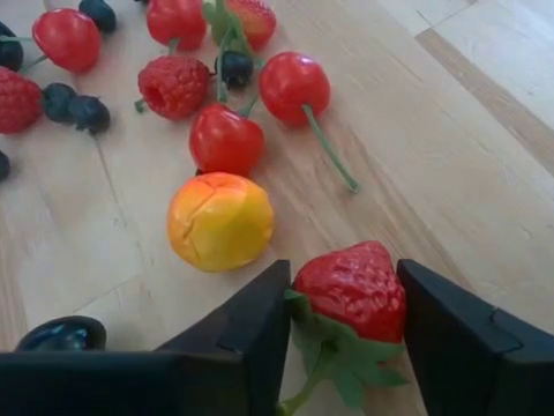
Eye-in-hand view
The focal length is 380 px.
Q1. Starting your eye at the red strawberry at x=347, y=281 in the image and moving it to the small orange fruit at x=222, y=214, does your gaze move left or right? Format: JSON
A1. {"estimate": "left"}

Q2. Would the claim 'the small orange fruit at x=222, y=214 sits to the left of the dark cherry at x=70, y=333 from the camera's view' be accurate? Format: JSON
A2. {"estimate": "no"}

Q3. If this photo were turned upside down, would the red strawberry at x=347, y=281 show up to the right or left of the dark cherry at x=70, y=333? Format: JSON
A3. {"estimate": "left"}

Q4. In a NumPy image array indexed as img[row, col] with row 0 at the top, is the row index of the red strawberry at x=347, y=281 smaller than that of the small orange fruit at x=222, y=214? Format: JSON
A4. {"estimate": "no"}

